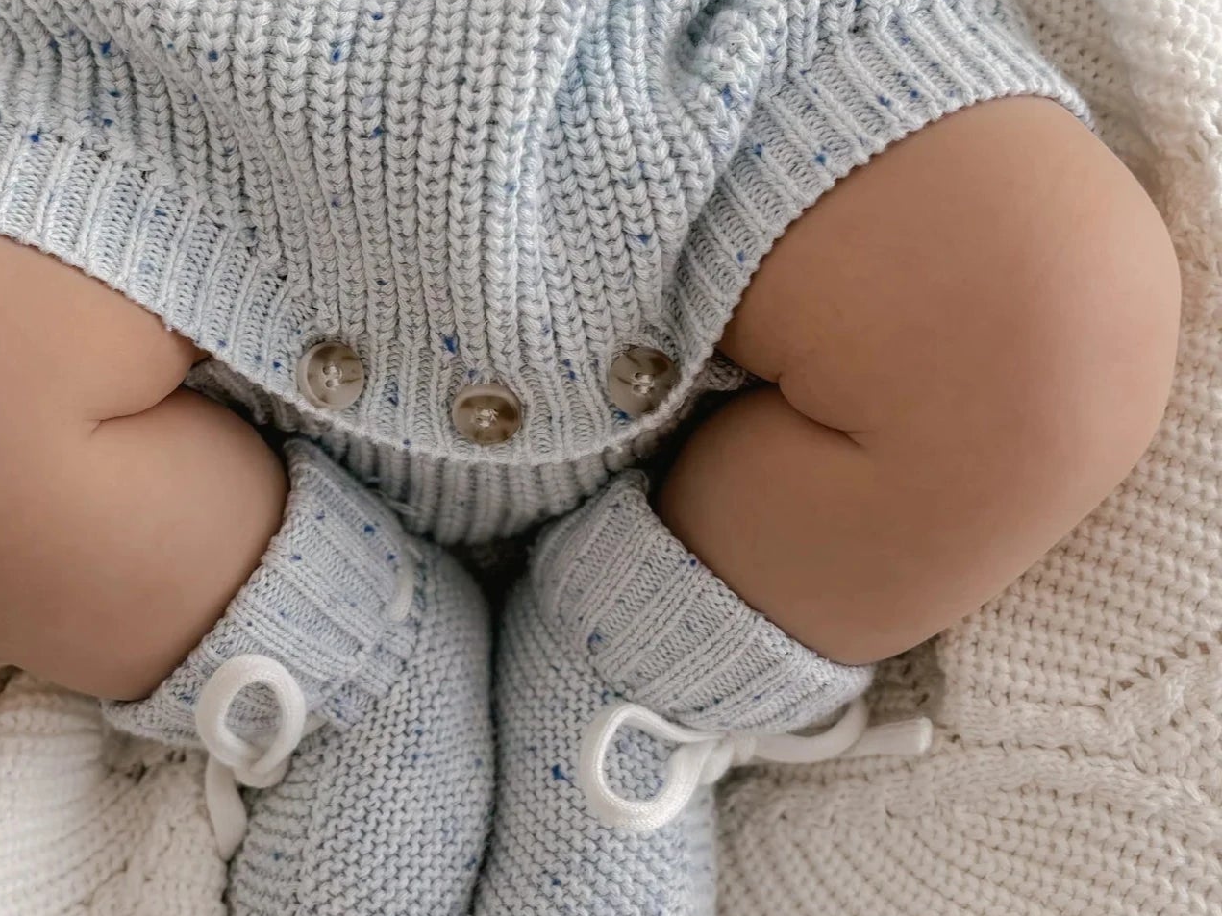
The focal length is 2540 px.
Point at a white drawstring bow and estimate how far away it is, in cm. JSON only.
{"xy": [727, 754], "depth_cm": 50.3}
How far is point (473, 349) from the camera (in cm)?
46.4
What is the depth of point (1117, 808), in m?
0.48
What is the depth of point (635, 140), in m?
0.45
